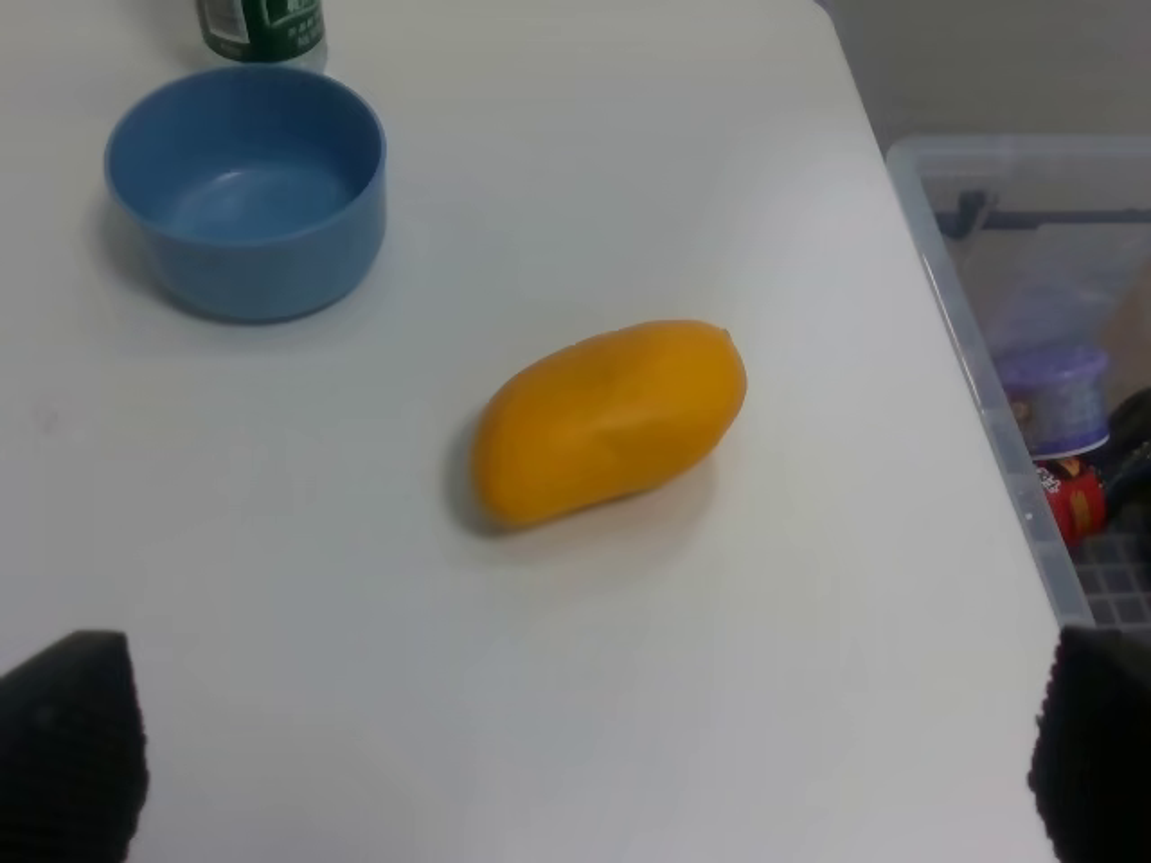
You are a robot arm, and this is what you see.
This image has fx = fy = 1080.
**Question:** Need to know how long the orange fruit is before moving on. [millimetres]
**Answer:** 114mm

**Question:** From this photo, how wide is the orange fruit (millimetres)?
**Answer:** 64mm

**Question:** What's the camera depth reading for the plastic bin (millimetres)?
**Answer:** 623mm

**Question:** How far from the camera would you say the orange fruit is (millimetres)?
**Answer:** 400mm

